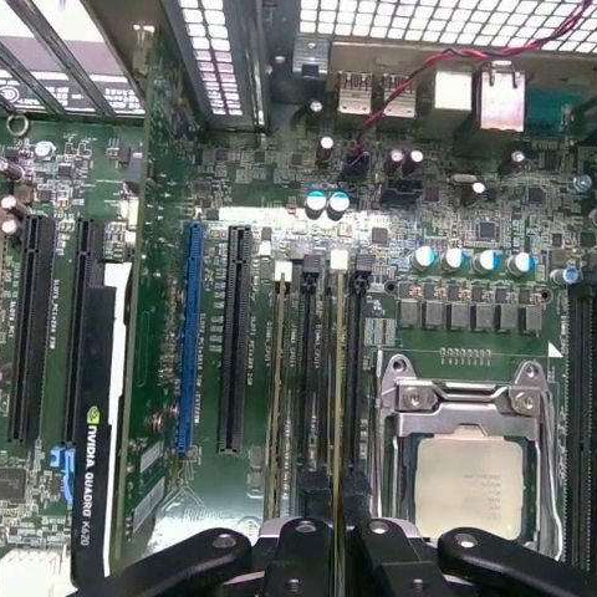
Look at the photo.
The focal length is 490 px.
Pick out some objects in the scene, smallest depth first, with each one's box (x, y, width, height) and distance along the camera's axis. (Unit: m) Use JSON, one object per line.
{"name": "red cable", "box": [357, 0, 236, 147], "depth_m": 0.178}
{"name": "black expansion slot", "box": [9, 214, 47, 229], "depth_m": 0.191}
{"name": "black expansion slot", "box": [62, 218, 42, 225], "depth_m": 0.192}
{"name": "cylindrical capacitor", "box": [316, 136, 19, 28], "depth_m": 0.196}
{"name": "cylindrical capacitor", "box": [383, 148, 22, 27], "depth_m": 0.196}
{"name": "blue expansion slot", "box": [174, 221, 30, 233], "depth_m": 0.197}
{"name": "black RAM slot", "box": [218, 226, 34, 227], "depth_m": 0.197}
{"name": "cylindrical capacitor", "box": [327, 192, 22, 29], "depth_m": 0.198}
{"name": "cylindrical capacitor", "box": [402, 149, 22, 26], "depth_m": 0.198}
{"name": "cylindrical capacitor", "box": [409, 246, 28, 25], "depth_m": 0.198}
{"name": "cylindrical capacitor", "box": [440, 248, 24, 24], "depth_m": 0.199}
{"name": "cylindrical capacitor", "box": [473, 250, 27, 24], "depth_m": 0.199}
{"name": "cylindrical capacitor", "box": [506, 252, 29, 24], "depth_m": 0.200}
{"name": "cylindrical capacitor", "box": [550, 266, 31, 20], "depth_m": 0.200}

